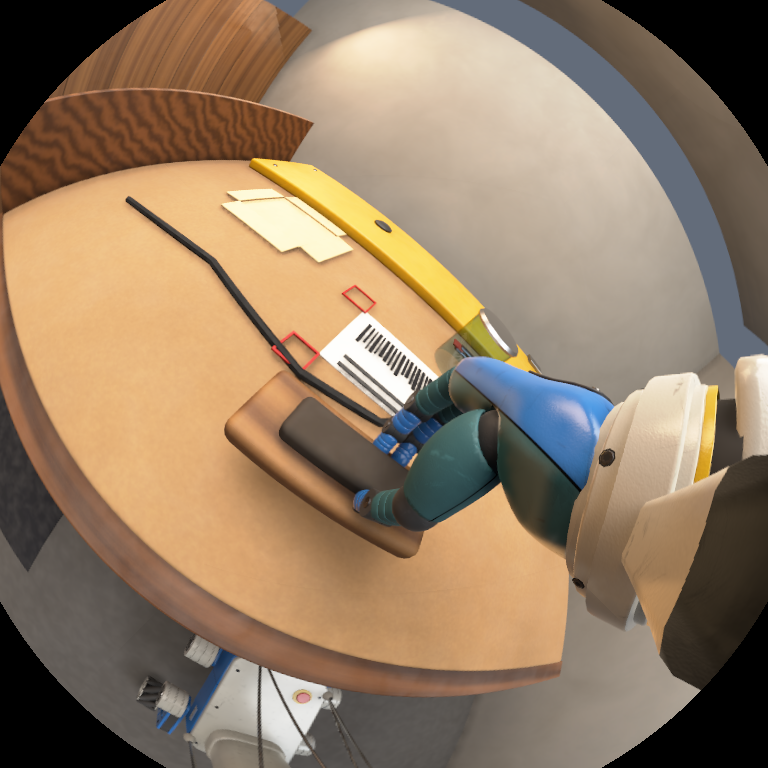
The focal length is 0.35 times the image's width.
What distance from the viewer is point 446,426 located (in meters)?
0.092

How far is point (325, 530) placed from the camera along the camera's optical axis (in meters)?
0.211

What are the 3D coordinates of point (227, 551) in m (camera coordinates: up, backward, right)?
(-0.129, -0.151, -0.120)

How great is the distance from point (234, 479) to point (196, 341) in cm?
14.5

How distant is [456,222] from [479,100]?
635 mm

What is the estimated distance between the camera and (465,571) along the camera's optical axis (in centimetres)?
27.1

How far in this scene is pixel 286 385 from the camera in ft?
0.591

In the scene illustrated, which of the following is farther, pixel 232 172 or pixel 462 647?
pixel 232 172

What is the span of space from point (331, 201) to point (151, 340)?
1.951ft

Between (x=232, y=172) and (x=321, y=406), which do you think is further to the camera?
(x=232, y=172)

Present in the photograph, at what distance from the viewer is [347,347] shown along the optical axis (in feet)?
1.169

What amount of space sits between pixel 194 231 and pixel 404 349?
1.309ft

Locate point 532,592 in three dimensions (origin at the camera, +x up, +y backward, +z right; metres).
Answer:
(-0.367, -0.314, 0.262)

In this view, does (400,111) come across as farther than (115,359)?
Yes

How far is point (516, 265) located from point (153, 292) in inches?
50.17

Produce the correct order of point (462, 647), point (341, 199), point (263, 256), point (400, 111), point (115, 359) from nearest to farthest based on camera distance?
point (115, 359), point (462, 647), point (263, 256), point (341, 199), point (400, 111)

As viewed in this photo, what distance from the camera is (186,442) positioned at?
0.573 ft

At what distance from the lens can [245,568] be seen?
151 millimetres

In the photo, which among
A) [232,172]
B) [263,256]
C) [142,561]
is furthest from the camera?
[232,172]

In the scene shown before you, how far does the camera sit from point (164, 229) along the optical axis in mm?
245

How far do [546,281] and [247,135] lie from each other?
1298 millimetres

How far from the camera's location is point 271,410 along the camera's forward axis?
0.533ft

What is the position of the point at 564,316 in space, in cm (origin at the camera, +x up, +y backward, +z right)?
(33.3, -107.3, 89.0)
